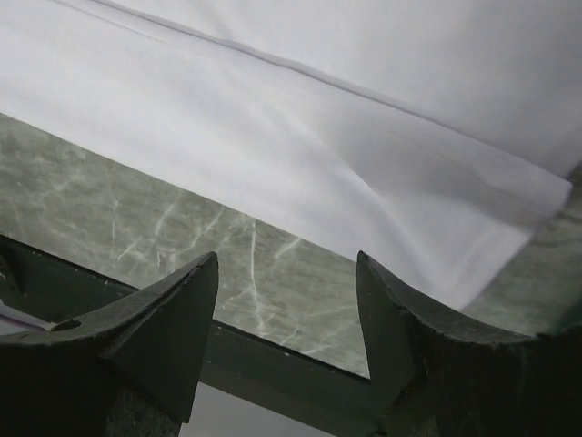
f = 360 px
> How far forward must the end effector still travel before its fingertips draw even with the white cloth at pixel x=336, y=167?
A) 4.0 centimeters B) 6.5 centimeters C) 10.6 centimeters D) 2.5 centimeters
B
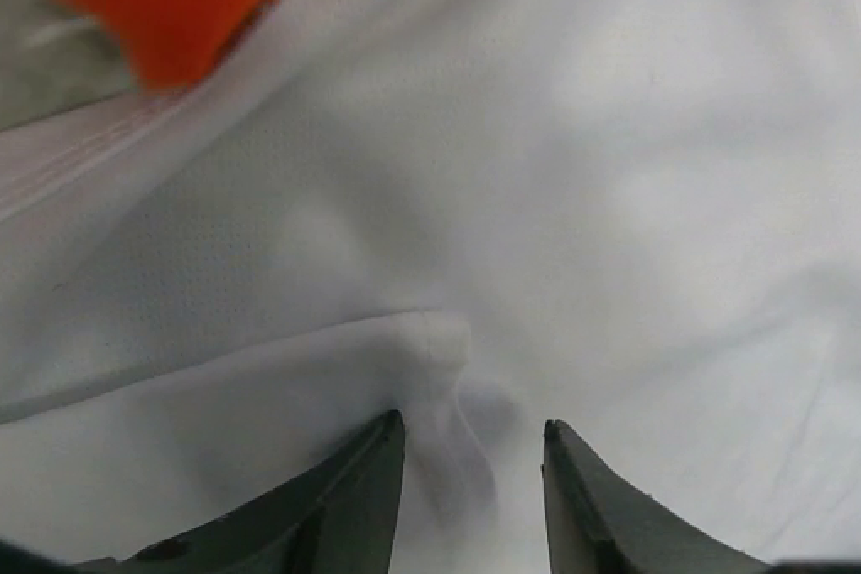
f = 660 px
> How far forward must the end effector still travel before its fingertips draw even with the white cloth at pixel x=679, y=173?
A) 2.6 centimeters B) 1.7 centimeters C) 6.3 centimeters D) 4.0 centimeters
C
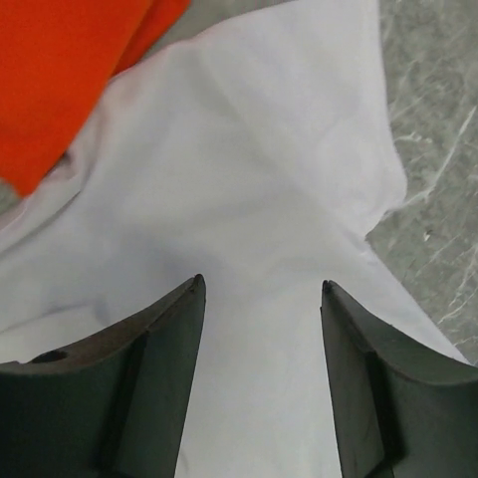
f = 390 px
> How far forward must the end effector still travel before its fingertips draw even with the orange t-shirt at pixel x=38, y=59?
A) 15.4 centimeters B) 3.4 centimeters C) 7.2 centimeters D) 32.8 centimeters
C
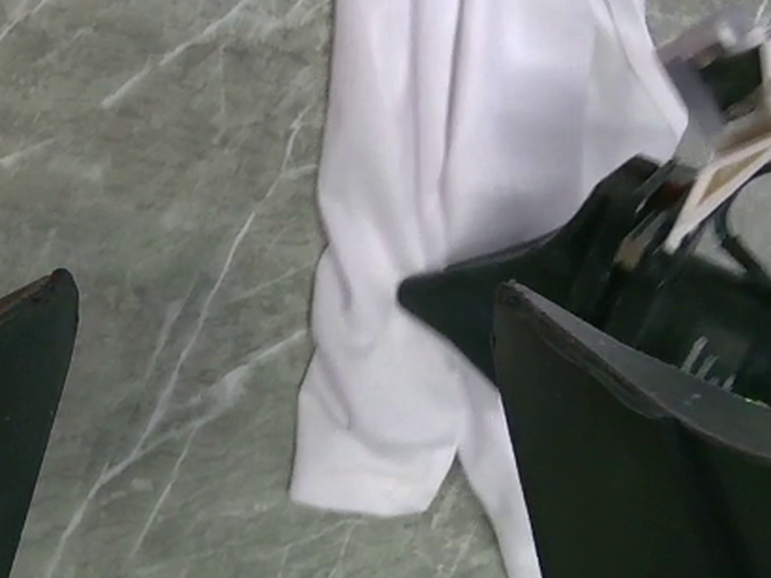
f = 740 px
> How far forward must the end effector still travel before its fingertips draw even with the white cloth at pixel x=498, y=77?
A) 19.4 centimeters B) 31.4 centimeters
A
